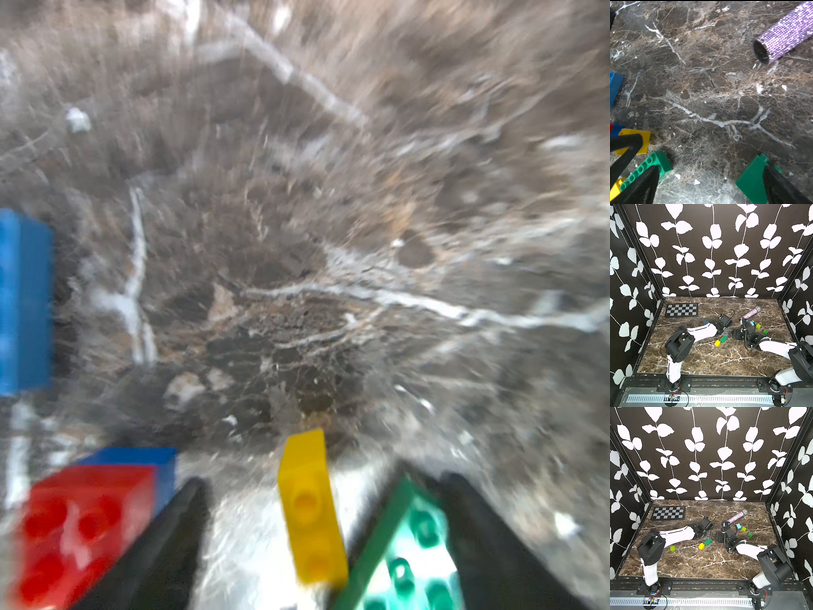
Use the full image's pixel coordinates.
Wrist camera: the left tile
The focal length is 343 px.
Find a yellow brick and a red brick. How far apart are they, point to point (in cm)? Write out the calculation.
Yellow brick: pixel (309, 507), depth ~ 10.3 cm
Red brick: pixel (78, 517), depth ~ 10.2 cm
Difference in the image plane ~ 6.9 cm
Depth difference = 10.3 - 10.2 = 0.1 cm
Total distance = sqrt(difference in the image plane**2 + depth difference**2) = sqrt(6.9**2 + 0.1**2) = 6.9 cm
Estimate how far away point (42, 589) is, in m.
0.100
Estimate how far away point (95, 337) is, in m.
0.144
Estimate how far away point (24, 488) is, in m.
0.138
